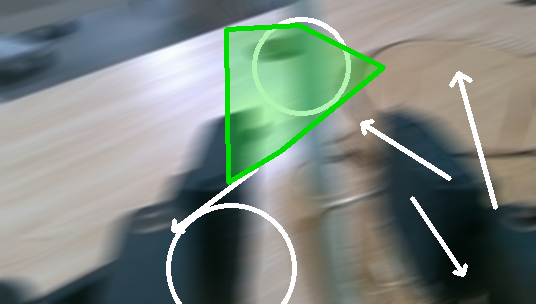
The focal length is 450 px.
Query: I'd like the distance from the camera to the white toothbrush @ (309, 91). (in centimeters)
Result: 11.7
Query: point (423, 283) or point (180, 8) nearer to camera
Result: point (423, 283)
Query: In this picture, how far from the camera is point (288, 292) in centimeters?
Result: 21.1
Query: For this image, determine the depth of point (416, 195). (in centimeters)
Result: 8.3
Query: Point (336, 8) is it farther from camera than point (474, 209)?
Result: Yes.
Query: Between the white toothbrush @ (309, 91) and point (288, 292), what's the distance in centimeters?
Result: 12.3
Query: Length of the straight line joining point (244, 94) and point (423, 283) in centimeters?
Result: 29.0
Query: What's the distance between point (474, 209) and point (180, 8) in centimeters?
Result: 230.4
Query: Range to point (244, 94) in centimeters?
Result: 35.9
